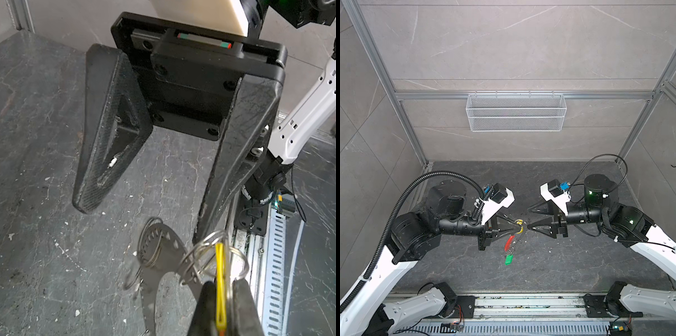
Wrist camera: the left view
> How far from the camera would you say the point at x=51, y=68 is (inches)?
30.7
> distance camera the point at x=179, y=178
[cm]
61.6
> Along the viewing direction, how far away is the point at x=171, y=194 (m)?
0.592
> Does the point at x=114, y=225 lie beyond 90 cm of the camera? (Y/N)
N
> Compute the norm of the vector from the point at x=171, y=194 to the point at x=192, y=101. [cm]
43.0
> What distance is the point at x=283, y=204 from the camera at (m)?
0.595
